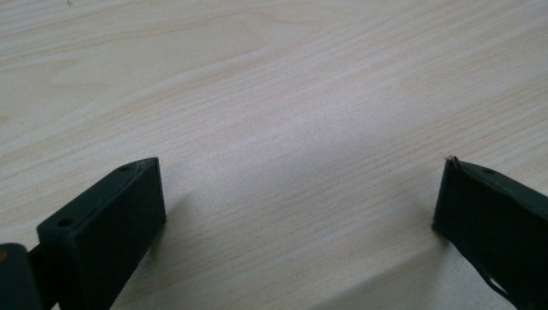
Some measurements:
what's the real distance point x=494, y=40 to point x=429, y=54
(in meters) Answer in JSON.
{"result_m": 0.035}
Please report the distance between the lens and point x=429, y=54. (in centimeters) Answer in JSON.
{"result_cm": 13.3}
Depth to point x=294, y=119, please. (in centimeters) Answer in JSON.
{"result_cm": 11.9}
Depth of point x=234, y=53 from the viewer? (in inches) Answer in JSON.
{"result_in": 5.3}
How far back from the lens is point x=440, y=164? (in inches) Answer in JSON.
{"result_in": 4.4}
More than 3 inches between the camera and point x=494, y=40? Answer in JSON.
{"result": true}
